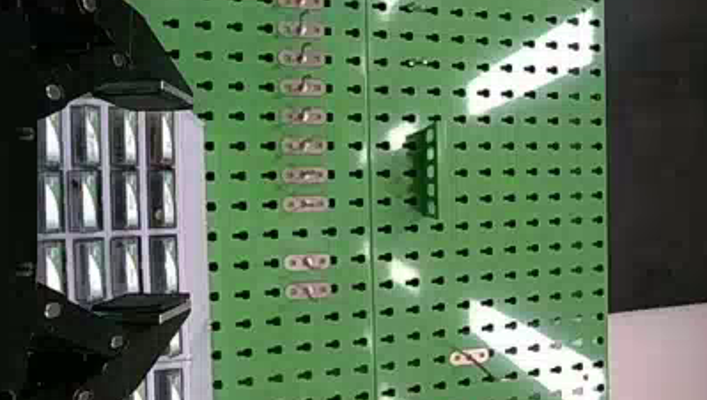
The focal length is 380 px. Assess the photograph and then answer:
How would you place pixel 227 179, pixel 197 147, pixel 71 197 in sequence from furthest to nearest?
pixel 227 179
pixel 197 147
pixel 71 197

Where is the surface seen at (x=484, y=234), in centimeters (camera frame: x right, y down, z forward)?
(27.7, 7.3, 80.4)

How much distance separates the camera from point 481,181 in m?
0.800

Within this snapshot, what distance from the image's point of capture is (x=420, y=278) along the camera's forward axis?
0.780 m

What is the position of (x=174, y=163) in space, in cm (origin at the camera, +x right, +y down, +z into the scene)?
(-24.9, -5.1, 53.4)

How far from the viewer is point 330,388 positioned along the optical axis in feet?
2.474

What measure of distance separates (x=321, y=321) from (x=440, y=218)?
0.304m

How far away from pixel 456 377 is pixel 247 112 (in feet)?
2.257

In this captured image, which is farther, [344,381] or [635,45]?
[635,45]

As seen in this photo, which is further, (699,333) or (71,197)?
(699,333)

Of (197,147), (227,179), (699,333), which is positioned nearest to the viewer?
(197,147)

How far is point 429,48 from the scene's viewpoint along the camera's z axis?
0.778 meters

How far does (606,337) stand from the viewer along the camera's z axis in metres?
0.865

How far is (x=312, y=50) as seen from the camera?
2.423 feet

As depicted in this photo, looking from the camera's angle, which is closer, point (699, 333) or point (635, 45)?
point (699, 333)

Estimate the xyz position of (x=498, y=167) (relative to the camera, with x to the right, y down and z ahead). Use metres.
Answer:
(0.308, -0.070, 0.806)

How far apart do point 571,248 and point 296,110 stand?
2.184ft

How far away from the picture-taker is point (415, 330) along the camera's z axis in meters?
0.782

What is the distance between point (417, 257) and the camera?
2.560 feet

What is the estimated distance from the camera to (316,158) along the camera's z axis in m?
0.740

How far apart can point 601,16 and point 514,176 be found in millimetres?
422

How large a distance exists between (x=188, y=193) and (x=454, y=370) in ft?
2.074

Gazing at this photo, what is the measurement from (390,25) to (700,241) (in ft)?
4.220
